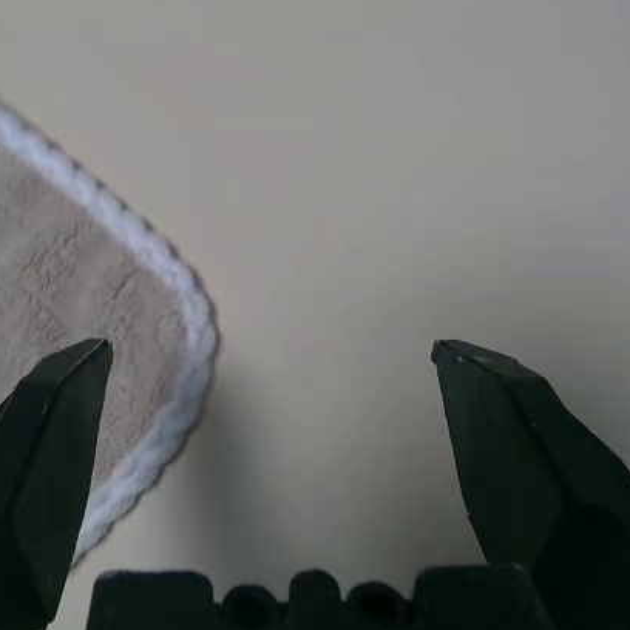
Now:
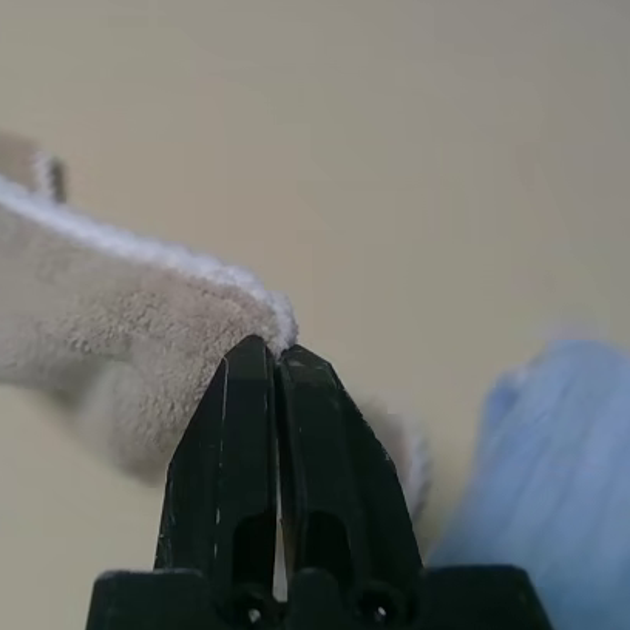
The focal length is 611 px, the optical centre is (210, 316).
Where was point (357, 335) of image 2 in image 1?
out of view
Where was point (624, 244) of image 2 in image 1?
out of view
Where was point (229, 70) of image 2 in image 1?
out of view
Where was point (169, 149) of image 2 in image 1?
out of view
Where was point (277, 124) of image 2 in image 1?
out of view
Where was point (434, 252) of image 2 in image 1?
out of view
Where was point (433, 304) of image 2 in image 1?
out of view
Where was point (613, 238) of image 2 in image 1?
out of view
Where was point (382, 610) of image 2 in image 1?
on the gripper
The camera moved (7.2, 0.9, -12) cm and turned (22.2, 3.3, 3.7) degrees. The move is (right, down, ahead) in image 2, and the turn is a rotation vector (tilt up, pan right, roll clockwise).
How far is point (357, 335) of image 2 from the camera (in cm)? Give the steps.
In image 1: out of view, so can't triangulate
Depth by eye ~ 28.8 cm
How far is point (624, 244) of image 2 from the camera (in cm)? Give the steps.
In image 1: out of view, so can't triangulate
Depth by eye ~ 31.0 cm
